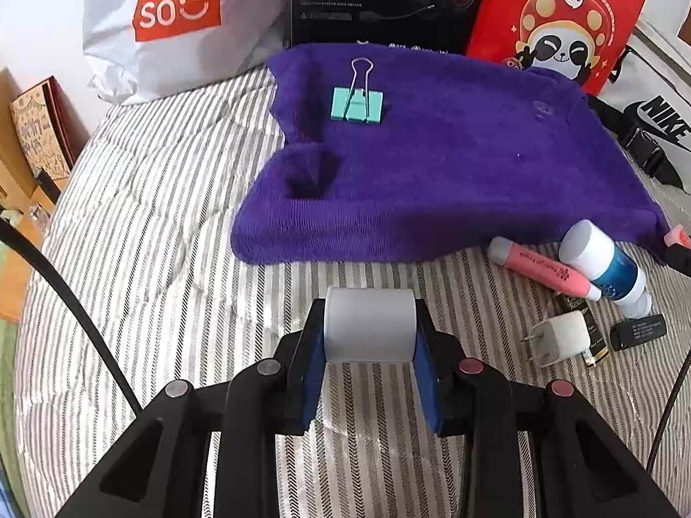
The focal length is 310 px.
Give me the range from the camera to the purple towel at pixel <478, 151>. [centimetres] Close to 24.7 centimetres.
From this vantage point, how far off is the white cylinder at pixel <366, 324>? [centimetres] 9.9 centimetres.
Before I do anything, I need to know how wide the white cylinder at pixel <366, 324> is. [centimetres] Probably around 3.1 centimetres.
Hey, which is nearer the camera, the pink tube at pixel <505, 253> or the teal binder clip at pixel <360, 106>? It looks like the pink tube is nearer.
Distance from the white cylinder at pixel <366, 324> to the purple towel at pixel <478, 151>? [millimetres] That's roughly 202 millimetres.
